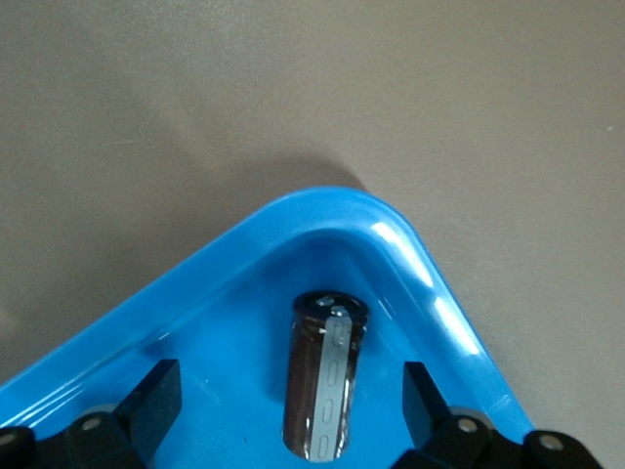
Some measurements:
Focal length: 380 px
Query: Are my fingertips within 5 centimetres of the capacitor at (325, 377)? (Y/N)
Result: Y.
